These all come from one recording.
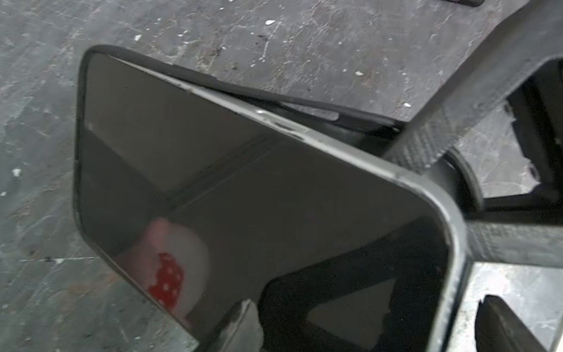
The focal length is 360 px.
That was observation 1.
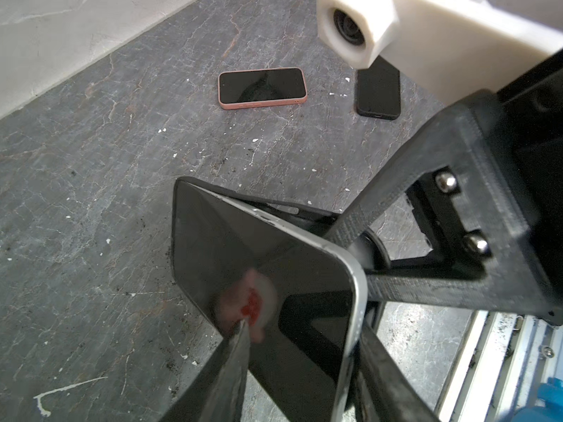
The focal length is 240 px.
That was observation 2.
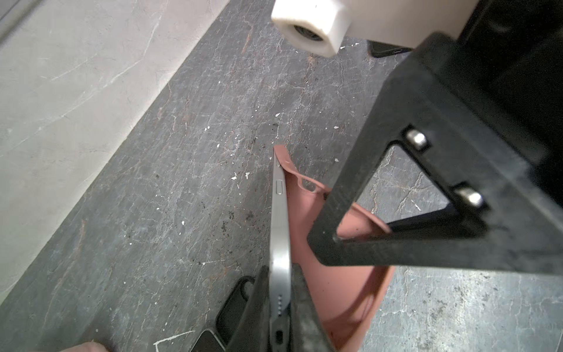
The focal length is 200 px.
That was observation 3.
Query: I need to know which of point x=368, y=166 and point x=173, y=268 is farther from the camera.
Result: point x=173, y=268
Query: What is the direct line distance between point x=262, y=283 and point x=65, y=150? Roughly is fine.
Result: 23 inches
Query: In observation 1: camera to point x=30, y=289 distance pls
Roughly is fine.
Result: 12 inches
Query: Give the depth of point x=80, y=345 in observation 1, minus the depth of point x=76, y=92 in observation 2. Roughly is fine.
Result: -5 inches
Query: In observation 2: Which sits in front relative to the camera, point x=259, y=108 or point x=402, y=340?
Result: point x=402, y=340
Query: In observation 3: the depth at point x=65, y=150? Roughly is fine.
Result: 17 inches
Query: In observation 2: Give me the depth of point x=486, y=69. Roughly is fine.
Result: 3 inches
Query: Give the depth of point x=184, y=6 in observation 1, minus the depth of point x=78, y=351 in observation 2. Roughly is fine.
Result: 4 inches
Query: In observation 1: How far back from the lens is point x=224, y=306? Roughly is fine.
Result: 5 inches
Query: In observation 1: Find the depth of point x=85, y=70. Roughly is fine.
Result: 6 inches
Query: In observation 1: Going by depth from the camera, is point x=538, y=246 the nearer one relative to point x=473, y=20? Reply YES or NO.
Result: YES
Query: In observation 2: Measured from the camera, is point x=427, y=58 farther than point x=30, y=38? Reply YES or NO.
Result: NO
